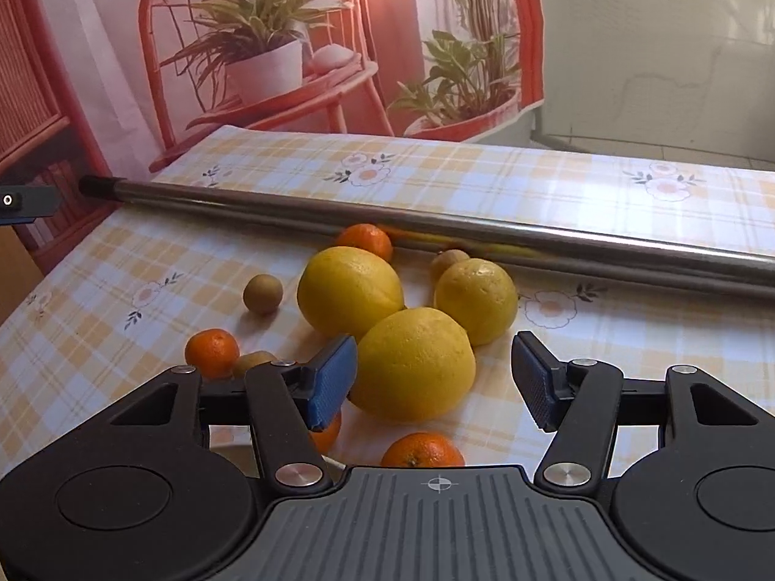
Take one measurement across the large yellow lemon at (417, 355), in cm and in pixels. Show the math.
Actual size ≈ 5.5 cm
Opposite edges: (404, 422), (427, 307)
Size in pixels = √((427 − 404)² + (422 − 307)²) = 117 px
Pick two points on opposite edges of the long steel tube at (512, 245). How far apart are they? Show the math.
Actual size ≈ 2.5 cm
Opposite edges: (510, 263), (515, 223)
Size in pixels = √((515 − 510)² + (263 − 223)²) = 40 px
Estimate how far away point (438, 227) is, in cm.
30.2
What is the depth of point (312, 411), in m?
0.092
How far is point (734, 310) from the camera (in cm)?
23.2
